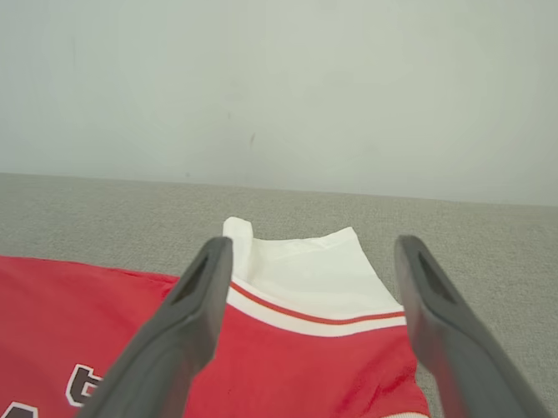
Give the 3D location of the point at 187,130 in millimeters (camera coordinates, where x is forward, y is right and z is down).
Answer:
(638, -137, -120)

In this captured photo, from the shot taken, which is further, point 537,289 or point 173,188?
point 173,188

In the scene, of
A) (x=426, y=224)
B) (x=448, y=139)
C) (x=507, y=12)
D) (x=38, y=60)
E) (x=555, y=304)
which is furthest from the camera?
(x=38, y=60)

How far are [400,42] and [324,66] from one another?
103mm

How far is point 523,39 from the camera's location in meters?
0.458

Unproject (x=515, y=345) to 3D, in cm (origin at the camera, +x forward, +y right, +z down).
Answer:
(24.1, 14.7, 8.6)

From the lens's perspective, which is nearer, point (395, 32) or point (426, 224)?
point (426, 224)

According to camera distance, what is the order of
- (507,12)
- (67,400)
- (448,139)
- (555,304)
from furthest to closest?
(448,139) > (507,12) > (555,304) > (67,400)

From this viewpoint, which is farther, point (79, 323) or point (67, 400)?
point (79, 323)

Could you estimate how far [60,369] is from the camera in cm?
25.0

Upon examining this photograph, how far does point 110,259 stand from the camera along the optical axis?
34.2cm

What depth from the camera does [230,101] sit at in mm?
596

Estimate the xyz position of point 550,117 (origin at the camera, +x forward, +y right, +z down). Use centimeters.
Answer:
(49.1, 35.1, -11.9)

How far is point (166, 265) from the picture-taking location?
329 mm

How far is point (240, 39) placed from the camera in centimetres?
54.9

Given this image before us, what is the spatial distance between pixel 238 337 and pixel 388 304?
0.095m

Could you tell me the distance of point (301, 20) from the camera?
0.517 m

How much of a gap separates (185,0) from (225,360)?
478mm

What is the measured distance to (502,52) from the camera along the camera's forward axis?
0.471 meters

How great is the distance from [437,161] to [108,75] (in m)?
0.494

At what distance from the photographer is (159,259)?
1.107 ft

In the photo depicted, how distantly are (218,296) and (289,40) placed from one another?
50.0 cm

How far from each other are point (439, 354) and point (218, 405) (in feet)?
0.578
